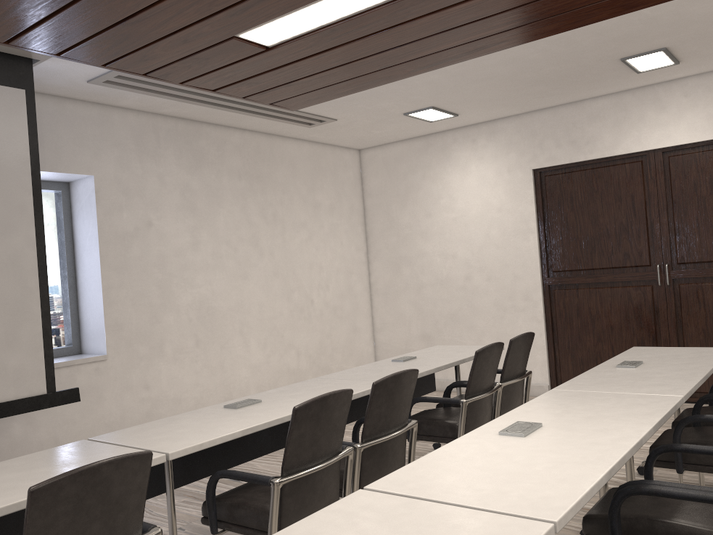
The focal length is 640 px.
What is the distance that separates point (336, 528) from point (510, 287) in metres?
5.51

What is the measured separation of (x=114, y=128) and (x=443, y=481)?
174 inches

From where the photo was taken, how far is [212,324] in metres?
5.93

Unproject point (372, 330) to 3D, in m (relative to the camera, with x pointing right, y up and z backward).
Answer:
(0.20, -0.78, -7.91)

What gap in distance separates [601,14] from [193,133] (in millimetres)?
4008

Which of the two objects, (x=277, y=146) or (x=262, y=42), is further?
(x=277, y=146)

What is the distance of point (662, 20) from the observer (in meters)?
4.29

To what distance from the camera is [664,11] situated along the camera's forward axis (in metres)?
4.13

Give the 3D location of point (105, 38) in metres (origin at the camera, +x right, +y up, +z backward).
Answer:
(-1.05, 0.95, -2.68)

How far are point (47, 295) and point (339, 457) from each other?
2418mm

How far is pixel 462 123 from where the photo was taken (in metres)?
6.93

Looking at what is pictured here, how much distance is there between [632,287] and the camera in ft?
20.1

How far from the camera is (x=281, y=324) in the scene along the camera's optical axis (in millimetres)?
6647

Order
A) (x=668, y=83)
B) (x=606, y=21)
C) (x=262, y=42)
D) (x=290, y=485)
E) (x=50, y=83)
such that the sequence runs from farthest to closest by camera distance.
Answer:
1. (x=668, y=83)
2. (x=50, y=83)
3. (x=606, y=21)
4. (x=262, y=42)
5. (x=290, y=485)

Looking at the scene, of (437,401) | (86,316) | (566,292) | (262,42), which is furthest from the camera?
(566,292)

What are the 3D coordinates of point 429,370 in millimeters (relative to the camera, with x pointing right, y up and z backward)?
(453, -636, -3975)

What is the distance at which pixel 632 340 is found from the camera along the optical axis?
6149 millimetres

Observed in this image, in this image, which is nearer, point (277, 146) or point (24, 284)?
point (24, 284)

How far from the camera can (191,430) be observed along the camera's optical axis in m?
2.80

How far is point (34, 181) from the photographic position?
160 inches

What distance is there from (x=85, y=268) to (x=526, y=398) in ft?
11.7

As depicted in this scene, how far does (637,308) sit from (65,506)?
5572 millimetres
